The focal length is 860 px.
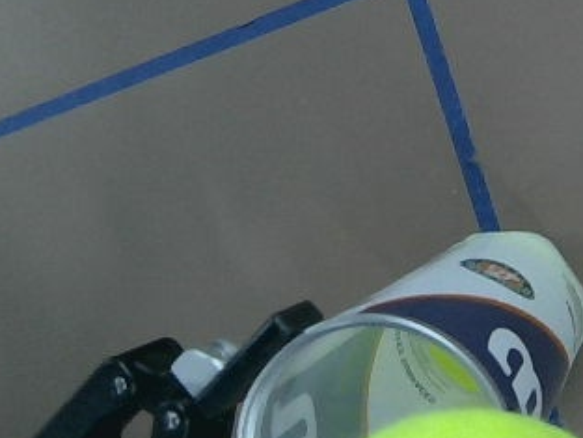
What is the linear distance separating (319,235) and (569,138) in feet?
0.458

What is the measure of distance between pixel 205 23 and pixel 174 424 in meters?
0.268

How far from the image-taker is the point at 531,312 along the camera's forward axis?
0.949 feet

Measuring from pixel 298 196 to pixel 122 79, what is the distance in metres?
0.125

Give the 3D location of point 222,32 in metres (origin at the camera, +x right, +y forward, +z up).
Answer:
(-0.037, 0.467, 0.101)

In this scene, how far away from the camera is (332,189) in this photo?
0.452 meters

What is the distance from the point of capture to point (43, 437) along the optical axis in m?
0.278

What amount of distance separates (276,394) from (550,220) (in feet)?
0.665

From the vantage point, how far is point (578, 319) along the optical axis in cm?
36.0

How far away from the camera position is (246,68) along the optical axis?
0.464 metres

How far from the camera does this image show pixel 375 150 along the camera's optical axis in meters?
0.439

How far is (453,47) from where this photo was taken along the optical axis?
41.6 centimetres

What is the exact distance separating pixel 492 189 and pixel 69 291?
0.258 metres

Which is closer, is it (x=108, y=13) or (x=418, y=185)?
(x=418, y=185)

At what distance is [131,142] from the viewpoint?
498 mm

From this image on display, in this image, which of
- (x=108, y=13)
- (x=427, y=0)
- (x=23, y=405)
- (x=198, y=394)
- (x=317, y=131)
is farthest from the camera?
(x=23, y=405)

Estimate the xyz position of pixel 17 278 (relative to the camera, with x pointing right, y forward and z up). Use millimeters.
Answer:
(-161, 541, -34)

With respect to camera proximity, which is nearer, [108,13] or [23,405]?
[108,13]

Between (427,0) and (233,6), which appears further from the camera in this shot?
(233,6)

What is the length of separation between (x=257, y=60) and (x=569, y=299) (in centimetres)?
21.1

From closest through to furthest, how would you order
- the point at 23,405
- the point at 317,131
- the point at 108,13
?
the point at 317,131, the point at 108,13, the point at 23,405

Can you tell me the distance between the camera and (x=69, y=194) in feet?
1.703

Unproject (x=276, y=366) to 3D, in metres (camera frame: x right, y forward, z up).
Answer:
(-0.004, 0.251, -0.041)
